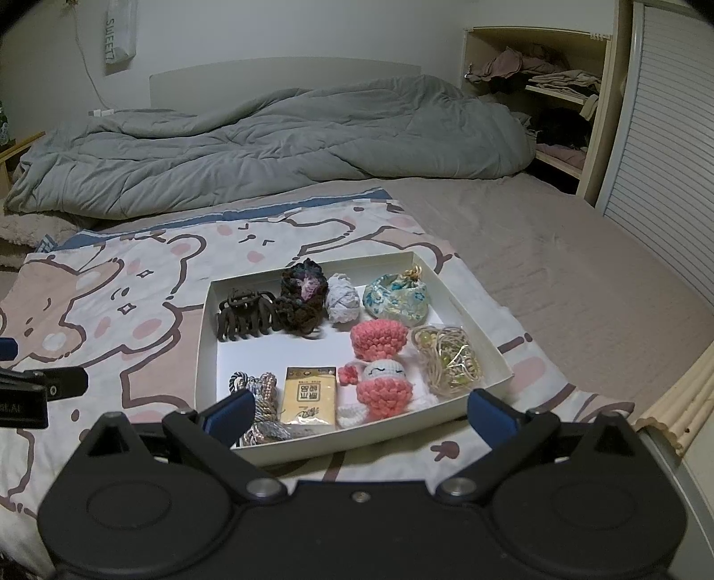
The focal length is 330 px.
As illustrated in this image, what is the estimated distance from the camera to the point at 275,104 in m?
1.01

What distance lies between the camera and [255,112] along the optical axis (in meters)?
1.00

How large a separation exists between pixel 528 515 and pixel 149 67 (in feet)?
5.06

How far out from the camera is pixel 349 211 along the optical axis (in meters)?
0.70

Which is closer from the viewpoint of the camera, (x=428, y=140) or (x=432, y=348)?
(x=432, y=348)

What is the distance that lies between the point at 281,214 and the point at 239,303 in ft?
1.20

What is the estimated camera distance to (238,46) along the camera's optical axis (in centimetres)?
92.8

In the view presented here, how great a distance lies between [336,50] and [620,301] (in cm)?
134.2

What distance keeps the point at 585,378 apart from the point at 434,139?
0.90 m

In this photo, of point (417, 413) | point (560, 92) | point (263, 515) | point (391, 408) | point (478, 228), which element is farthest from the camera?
point (560, 92)

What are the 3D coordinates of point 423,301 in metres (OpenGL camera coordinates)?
(0.080, 0.011, -0.447)

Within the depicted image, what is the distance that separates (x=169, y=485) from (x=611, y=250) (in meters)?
0.96

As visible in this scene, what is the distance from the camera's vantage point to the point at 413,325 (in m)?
0.44

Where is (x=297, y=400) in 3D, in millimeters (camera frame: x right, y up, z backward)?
(-65, -89, -314)

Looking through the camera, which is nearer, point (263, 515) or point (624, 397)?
point (263, 515)

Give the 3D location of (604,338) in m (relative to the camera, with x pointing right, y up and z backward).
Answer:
(0.395, -0.048, -0.441)

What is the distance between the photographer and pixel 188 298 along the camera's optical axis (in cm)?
47.3

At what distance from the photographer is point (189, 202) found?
764 millimetres

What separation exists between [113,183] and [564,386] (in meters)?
1.05

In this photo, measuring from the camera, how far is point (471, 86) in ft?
4.23

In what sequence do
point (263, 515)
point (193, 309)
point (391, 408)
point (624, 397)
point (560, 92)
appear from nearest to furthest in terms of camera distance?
point (263, 515)
point (391, 408)
point (624, 397)
point (193, 309)
point (560, 92)

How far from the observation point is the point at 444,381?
0.33 m
